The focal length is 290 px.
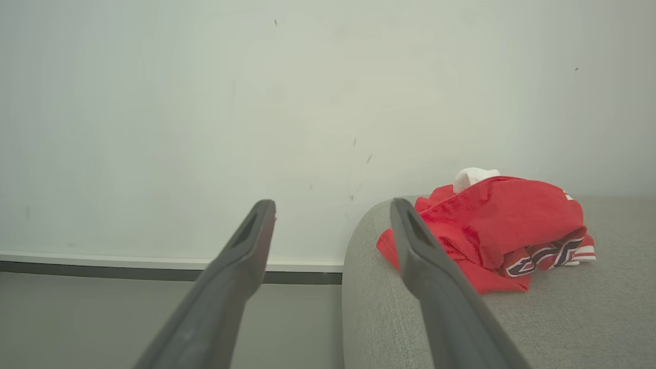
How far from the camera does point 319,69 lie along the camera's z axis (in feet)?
1.763

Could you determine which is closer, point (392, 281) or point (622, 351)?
point (622, 351)

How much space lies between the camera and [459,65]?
0.523 m

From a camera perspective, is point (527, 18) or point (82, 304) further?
point (82, 304)

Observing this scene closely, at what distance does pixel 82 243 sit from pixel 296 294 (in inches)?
20.96

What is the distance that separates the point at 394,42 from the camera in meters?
0.514

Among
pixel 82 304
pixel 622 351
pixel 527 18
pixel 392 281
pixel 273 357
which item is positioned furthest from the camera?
pixel 82 304

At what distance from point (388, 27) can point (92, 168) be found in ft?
2.165

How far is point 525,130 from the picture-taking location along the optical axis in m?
0.561

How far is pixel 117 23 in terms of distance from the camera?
51.9cm

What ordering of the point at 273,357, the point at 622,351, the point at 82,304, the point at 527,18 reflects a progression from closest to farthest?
the point at 622,351 → the point at 527,18 → the point at 273,357 → the point at 82,304

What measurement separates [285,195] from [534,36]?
1.824 ft

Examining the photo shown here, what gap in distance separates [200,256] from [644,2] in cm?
101.9

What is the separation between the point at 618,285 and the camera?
263 mm

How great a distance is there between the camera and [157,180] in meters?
0.634

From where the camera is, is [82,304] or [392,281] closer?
[392,281]

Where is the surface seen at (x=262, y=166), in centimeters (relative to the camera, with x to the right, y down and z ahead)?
(-13.6, -3.7, 61.4)

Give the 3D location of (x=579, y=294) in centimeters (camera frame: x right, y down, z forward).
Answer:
(24.6, 10.7, 25.8)

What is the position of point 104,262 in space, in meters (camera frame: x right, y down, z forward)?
(-0.550, 0.191, 0.715)

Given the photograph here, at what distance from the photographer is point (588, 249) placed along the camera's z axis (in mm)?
290

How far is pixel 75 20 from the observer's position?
1.703 feet

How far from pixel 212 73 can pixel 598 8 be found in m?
0.686

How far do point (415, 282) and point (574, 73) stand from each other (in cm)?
65.1
